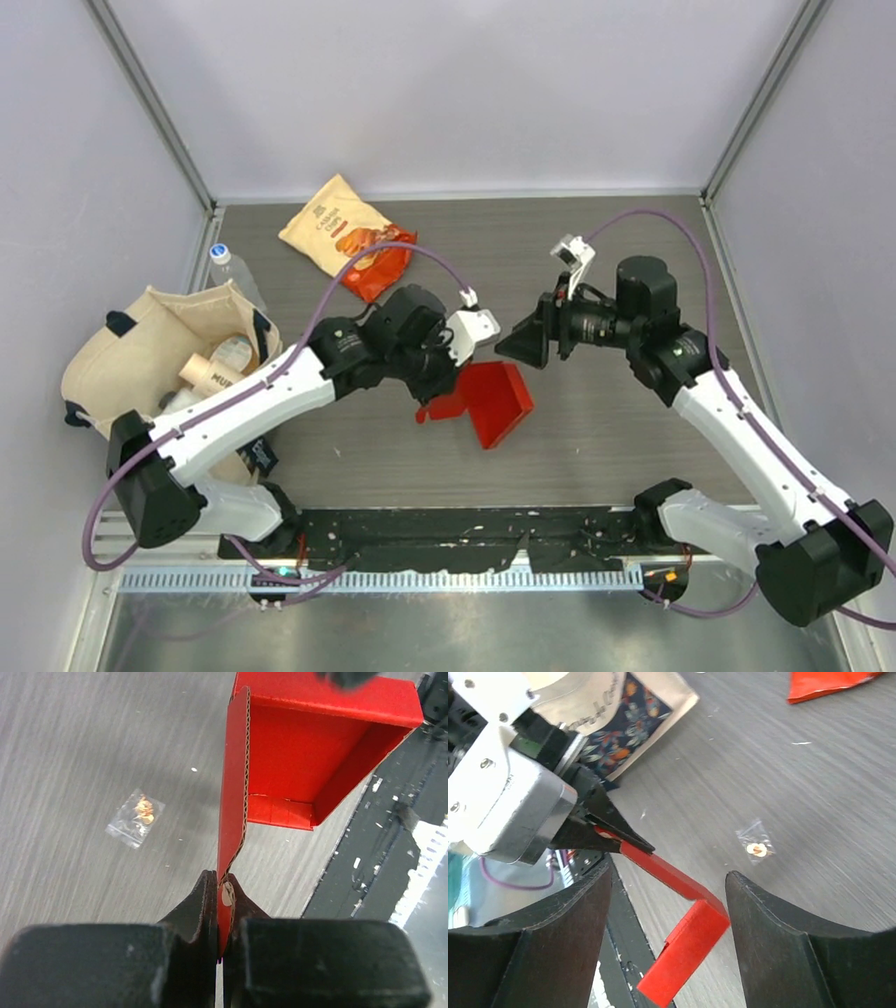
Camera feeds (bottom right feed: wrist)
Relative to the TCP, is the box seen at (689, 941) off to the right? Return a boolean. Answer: True
